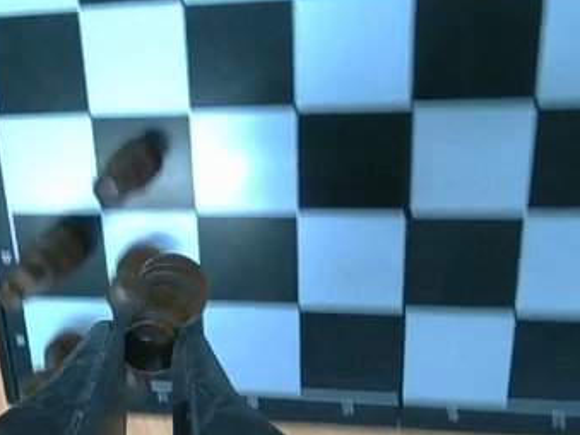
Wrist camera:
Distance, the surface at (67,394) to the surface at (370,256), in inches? Roughly 5.6 inches.
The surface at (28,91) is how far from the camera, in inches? Roughly 8.8 inches.
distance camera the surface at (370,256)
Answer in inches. Roughly 9.1 inches.
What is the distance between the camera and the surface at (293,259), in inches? Roughly 9.1 inches.
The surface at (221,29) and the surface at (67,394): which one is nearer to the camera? The surface at (67,394).
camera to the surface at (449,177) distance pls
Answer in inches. Roughly 8.7 inches.
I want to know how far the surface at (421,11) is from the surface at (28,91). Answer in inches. Roughly 4.7 inches.
